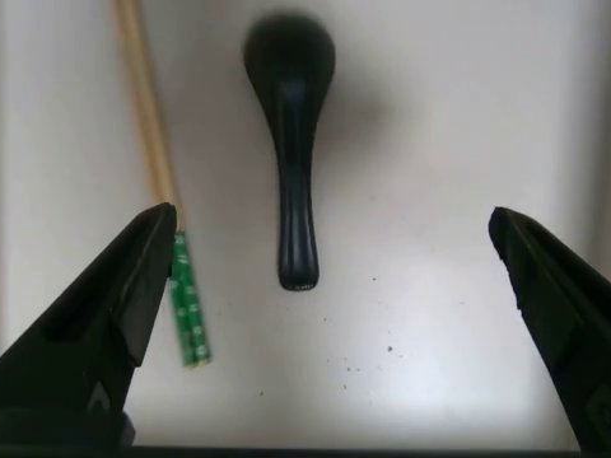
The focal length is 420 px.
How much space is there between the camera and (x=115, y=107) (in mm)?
230

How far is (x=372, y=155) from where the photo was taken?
0.236 meters

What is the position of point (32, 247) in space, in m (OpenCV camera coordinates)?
(-0.154, 0.010, 0.231)

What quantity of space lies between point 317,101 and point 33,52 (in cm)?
15.4

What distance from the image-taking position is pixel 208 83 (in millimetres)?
231

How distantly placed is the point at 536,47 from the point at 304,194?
148 millimetres

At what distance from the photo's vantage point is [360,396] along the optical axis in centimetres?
24.9

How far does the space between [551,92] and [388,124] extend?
0.302ft

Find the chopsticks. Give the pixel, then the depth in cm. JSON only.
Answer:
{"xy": [149, 127], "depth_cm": 23.3}

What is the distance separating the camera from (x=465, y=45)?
0.727ft

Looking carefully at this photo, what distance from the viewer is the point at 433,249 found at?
9.54 inches

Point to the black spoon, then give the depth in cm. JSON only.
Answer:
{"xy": [294, 166], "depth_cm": 22.1}

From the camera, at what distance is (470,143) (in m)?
0.233

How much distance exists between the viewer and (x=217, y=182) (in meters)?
0.240

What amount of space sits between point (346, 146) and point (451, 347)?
0.135 m

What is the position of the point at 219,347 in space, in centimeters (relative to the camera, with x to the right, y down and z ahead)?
(-5.0, 7.0, 24.3)
